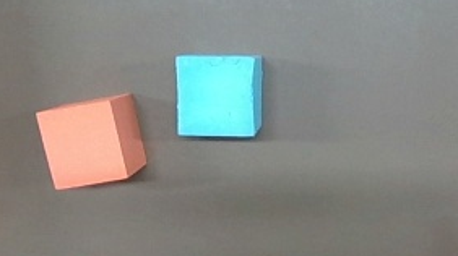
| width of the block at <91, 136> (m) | 0.077 |
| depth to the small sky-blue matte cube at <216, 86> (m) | 0.470 |
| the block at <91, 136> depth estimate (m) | 0.483 |
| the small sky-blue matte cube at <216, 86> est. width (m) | 0.062 |
